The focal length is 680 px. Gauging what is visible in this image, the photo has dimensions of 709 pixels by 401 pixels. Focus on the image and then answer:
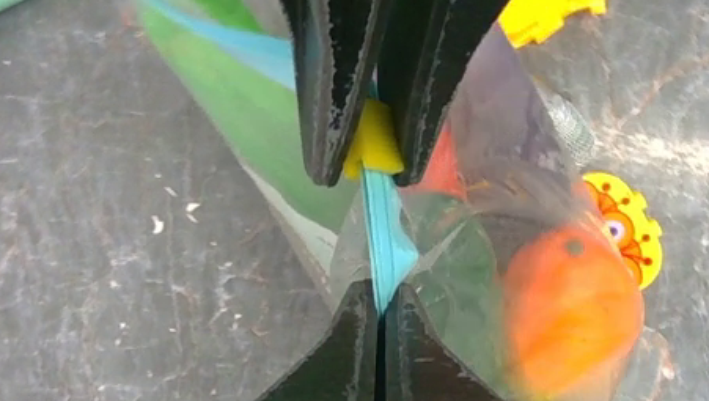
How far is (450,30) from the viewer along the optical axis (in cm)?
9.9

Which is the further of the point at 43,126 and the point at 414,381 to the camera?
the point at 43,126

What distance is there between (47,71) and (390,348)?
1.370 feet

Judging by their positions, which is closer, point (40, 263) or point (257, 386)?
point (257, 386)

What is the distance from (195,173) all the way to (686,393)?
307 mm

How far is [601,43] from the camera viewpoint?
37.6 centimetres

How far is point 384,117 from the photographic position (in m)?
0.121

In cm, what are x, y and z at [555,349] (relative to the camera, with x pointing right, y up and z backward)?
(6.8, -5.0, -22.3)

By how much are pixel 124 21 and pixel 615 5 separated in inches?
11.83

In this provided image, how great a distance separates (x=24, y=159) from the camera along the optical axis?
17.70 inches

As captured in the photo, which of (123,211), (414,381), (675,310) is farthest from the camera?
(123,211)

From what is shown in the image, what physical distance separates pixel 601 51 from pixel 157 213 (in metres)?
0.280

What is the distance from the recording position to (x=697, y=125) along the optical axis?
361 mm

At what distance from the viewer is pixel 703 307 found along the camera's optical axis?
0.352 meters

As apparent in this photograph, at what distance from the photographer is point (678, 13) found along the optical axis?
0.368 meters

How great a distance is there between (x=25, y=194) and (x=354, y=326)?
397 millimetres

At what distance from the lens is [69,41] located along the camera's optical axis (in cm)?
45.0

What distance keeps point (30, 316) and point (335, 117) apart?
392 millimetres

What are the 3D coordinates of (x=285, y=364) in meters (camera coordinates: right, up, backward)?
(-0.040, -0.096, -0.400)

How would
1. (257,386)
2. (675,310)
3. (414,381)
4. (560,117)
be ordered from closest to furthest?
1. (414,381)
2. (560,117)
3. (675,310)
4. (257,386)

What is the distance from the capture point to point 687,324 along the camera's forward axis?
0.353m

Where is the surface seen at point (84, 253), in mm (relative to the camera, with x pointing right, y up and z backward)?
(-169, -34, -435)

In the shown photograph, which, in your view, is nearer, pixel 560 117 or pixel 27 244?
pixel 560 117
